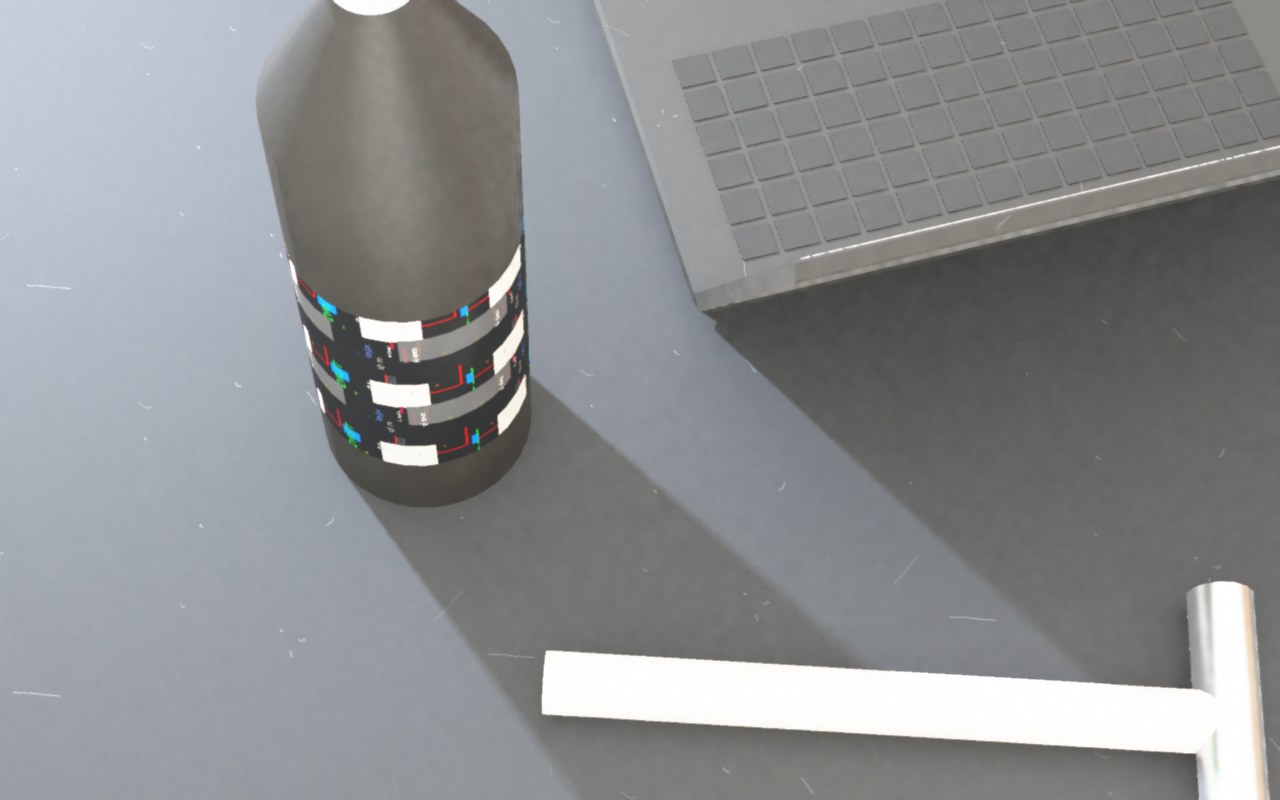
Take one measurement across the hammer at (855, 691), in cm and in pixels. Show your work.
Actual span: about 28.1 cm
Edge pixels: (543, 691), (1260, 691)
Apparent span = 1260 - 543 = 717 px
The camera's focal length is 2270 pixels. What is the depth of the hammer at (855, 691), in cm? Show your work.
Distance from the camera = focal length * actual span / apparent span = 2270 * 28.1 / 717 = 89.0 cm
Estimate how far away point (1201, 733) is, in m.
0.883
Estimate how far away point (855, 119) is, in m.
1.026
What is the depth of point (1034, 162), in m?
1.018
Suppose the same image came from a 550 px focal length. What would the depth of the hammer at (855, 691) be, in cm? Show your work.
Distance from the camera = focal length * actual span / apparent span = 550 * 28.1 / 717 = 21.6 cm
